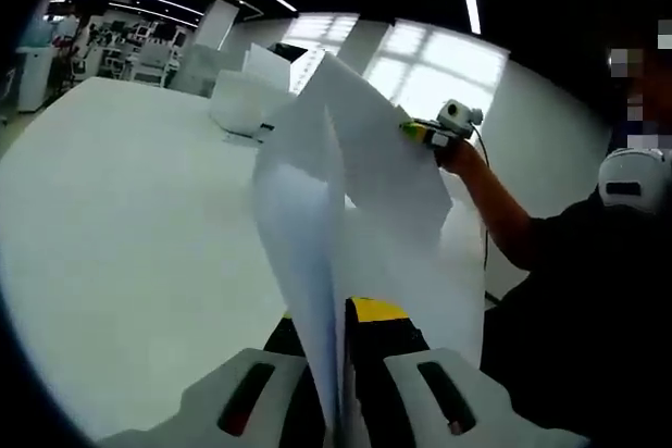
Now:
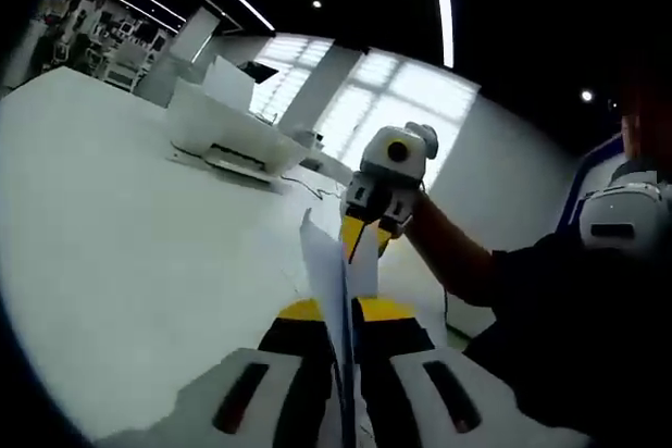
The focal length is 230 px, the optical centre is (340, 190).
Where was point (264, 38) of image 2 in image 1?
[287, 20]
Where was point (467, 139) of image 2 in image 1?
[501, 105]
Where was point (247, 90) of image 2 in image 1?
[286, 71]
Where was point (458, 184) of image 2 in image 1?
[496, 150]
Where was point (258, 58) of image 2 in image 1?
[284, 39]
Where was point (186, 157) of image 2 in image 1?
[237, 138]
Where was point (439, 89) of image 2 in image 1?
[470, 56]
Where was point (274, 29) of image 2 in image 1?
[296, 10]
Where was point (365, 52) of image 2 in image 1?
[392, 24]
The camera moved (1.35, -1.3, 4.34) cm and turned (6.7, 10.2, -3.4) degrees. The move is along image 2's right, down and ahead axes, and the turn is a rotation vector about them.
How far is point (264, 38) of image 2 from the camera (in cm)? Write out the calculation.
In image 1: (287, 20)
Lens distortion: too large to triangulate
Depth ~ 403.2 cm
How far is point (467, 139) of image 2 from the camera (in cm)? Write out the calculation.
In image 1: (501, 105)
Lens distortion: too large to triangulate
Depth ~ 237.5 cm
